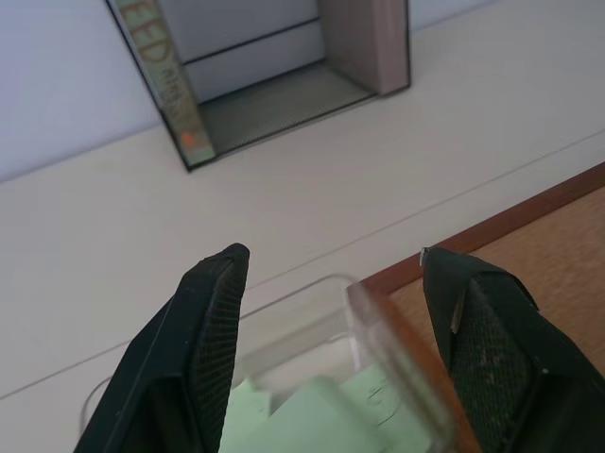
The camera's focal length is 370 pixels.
What distance separates the spot at pixel (x=301, y=260) from the spot at pixel (x=213, y=323) (centimetres)? Digits only.
=> 21.8
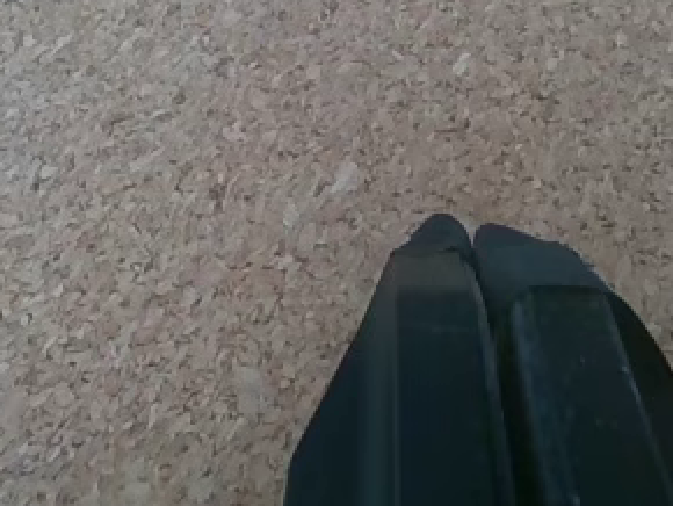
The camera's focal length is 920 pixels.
What distance separates the spot at pixel (x=565, y=165) from the spot at pixel (x=576, y=442) (centimetres)? Digits only.
=> 5.9
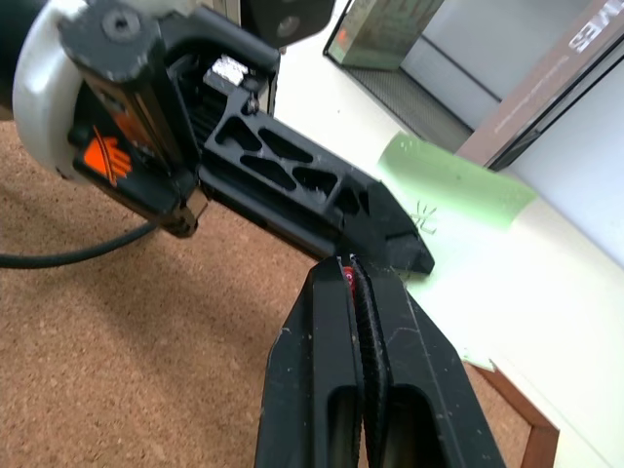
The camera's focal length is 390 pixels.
What distance separates the spot at pixel (x=458, y=296) from the spot at pixel (x=152, y=96) (centimetres)? Digits only.
=> 10.4
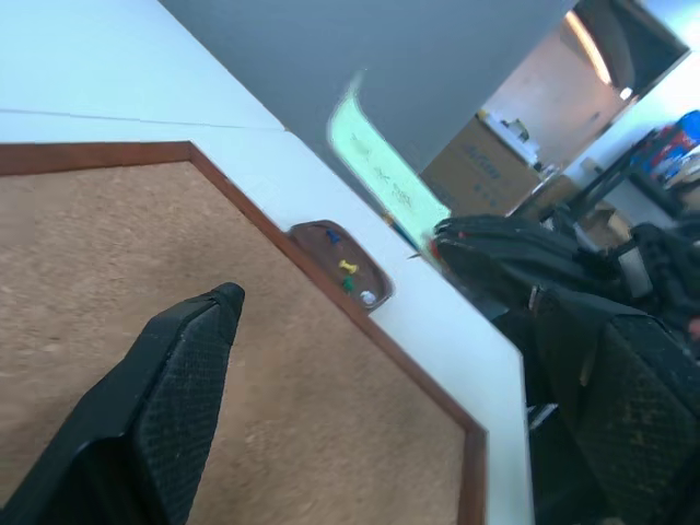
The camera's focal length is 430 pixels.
What distance separates the spot at pixel (x=131, y=172) from the spot at pixel (x=251, y=348) (centimetres)? Digits only.
=> 12.4
